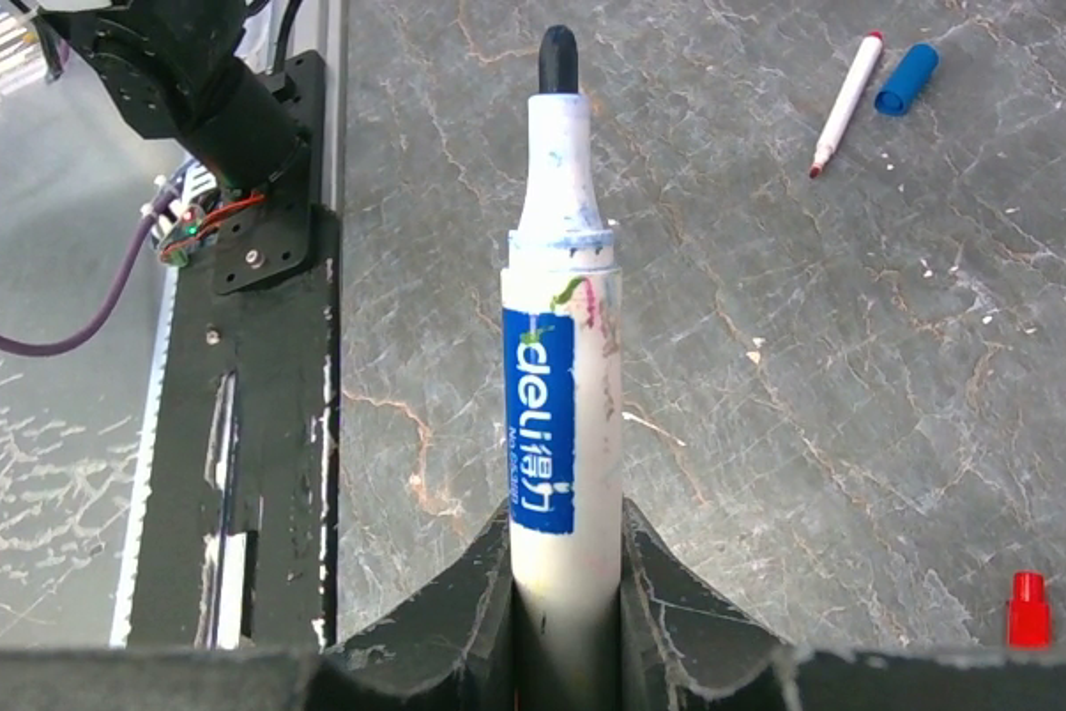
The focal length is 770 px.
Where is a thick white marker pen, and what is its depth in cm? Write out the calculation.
Location: (563, 361)
Edge pixels: (508, 438), (621, 436)
Size in the image = sqrt((621 - 508)**2 + (438 - 436)**2) = 113 px
Physical size ~ 1.4 cm
Distance = focal length * physical size / size in the image = 770 * 1.4 / 113 = 9.5 cm
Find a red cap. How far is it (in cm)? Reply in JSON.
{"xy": [1026, 605], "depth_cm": 24.3}
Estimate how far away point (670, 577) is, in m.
0.101
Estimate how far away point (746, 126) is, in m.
0.383
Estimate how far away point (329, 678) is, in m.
0.035
